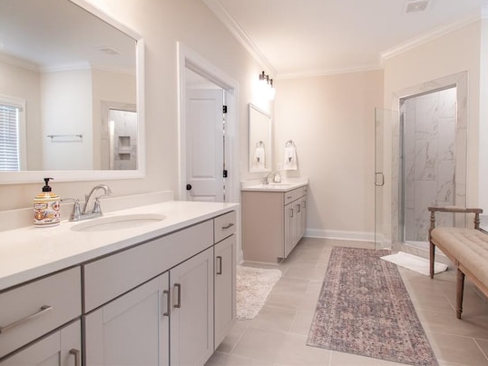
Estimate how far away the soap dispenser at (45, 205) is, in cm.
109.3
